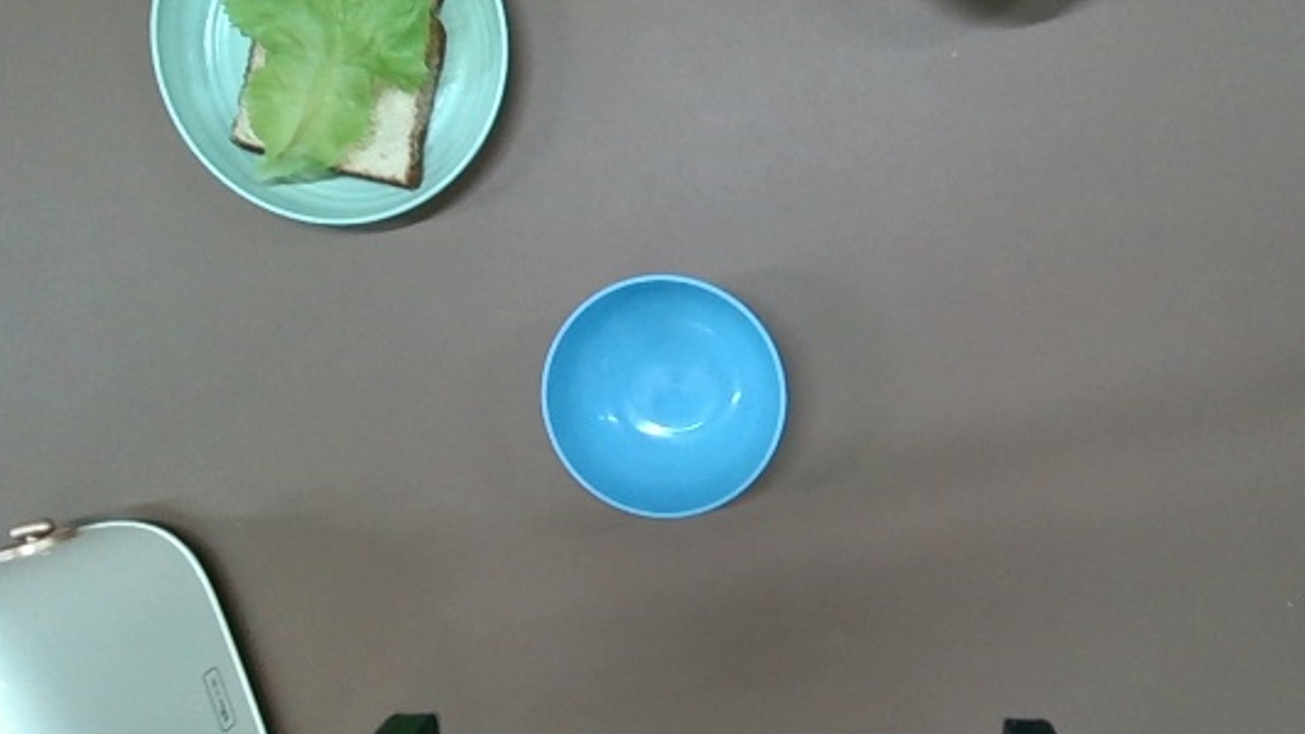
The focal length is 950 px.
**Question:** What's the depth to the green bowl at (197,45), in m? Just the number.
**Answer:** 0.550

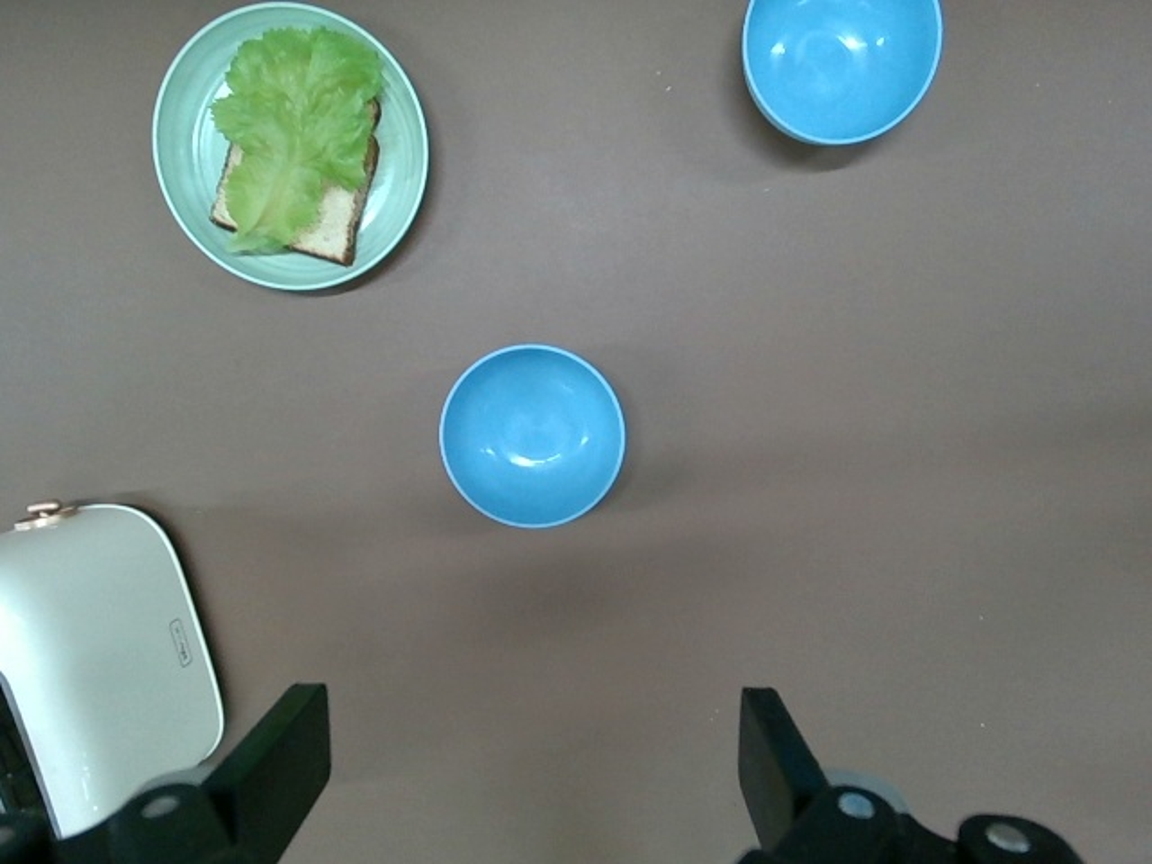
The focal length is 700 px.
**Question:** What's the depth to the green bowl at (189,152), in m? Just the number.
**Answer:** 0.525

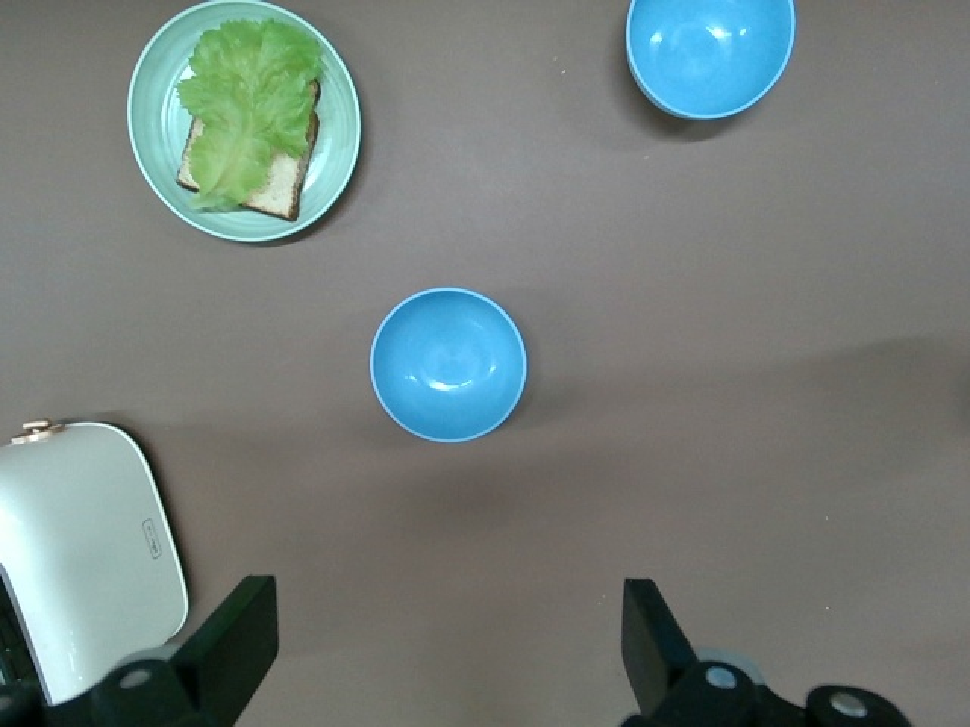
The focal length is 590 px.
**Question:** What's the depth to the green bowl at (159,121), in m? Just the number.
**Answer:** 0.523

